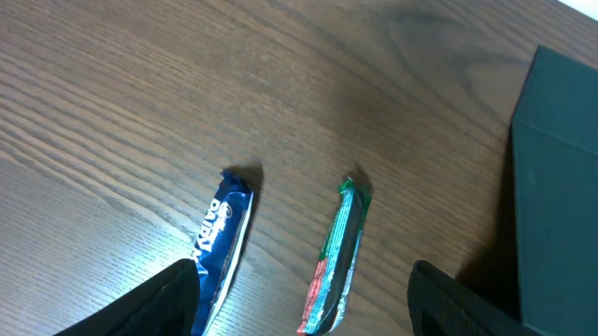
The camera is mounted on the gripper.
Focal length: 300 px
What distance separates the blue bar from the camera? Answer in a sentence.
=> The blue bar appears at a camera distance of 241 millimeters.
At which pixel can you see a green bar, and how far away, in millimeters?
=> column 338, row 252, 241 millimeters
